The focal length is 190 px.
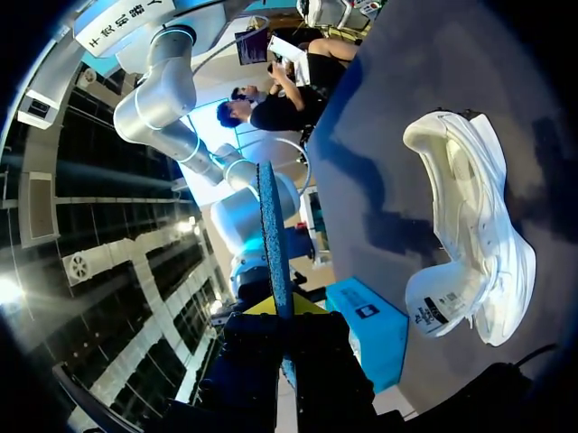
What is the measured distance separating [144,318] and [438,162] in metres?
4.960

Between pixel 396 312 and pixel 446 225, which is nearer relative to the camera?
pixel 446 225

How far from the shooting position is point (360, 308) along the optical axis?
1.569 feet

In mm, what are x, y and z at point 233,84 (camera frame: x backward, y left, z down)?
(-1926, 692, -1753)

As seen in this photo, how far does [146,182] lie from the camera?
4201 mm

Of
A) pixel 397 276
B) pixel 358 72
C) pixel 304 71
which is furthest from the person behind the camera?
pixel 304 71

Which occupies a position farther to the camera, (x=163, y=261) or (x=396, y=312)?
(x=163, y=261)

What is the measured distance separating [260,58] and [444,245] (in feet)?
8.953

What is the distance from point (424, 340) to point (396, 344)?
3.65 inches

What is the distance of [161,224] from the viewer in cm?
457.8

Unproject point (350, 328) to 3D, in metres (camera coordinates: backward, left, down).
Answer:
(-0.404, -0.159, 0.270)

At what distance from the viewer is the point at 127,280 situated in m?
2.888

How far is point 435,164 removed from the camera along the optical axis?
0.159 meters

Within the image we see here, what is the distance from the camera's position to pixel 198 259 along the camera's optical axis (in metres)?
6.089

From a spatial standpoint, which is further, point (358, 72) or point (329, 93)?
point (329, 93)

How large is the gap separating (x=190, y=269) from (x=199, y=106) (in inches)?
214.27

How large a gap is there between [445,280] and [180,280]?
600.2cm

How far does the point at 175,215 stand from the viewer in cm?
531.6

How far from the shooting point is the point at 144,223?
3.917m

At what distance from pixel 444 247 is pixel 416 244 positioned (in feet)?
0.662

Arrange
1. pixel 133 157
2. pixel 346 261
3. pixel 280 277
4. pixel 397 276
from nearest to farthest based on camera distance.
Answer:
1. pixel 280 277
2. pixel 397 276
3. pixel 346 261
4. pixel 133 157

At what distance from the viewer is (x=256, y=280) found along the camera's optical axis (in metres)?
0.225

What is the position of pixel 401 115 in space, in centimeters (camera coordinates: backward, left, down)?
(-26.1, -20.6, -19.1)
